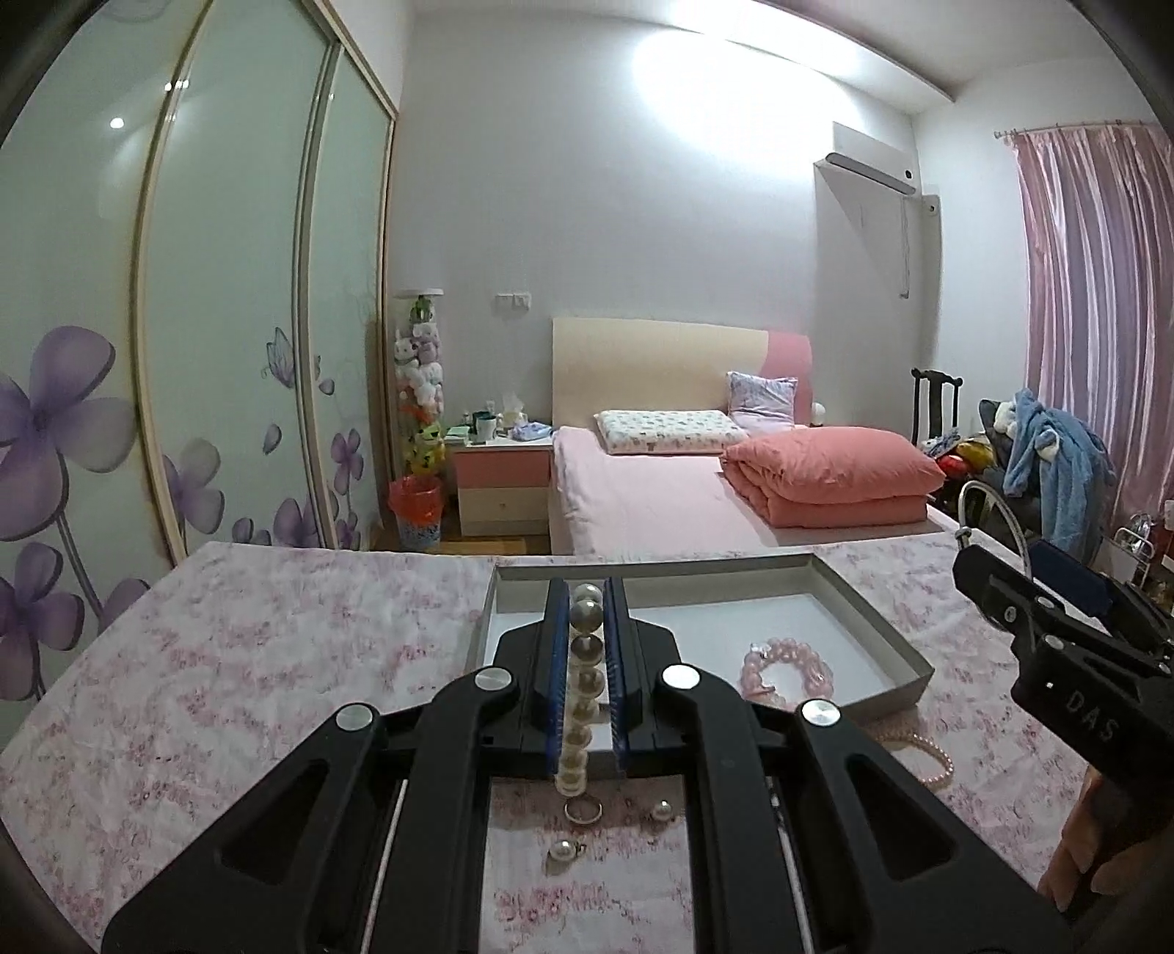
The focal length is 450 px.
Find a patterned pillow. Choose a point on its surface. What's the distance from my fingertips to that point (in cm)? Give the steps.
Where the fingertips would meet: pixel (584, 595), depth: about 13.1 cm
Patterned pillow: pixel (629, 432), depth: about 192.8 cm
Forward = object depth - fingertip depth = 192.8 - 13.1 = 179.7 cm
Right of the fingertips: about 18.9 cm
Down from the fingertips: about -22.5 cm
Straight-line distance = sqrt(forward^2 + right^2 + down^2) = sqrt(179.7^2 + 18.9^2 + (-22.5)^2) = 182.1 cm
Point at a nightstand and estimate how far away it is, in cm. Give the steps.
Location: (503, 478)
Edge pixels: (500, 437), (500, 536)
Span in the image = 536 - 437 = 99 px
Physical span: about 46.6 cm
Distance from the camera = focal length * physical span / span in the image = 450 * 46.6 / 99 = 211.8 cm
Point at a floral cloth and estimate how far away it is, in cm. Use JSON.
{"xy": [226, 664], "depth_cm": 25.9}
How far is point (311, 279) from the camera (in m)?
1.227
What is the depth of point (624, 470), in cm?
170.4
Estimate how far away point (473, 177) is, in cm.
189.0
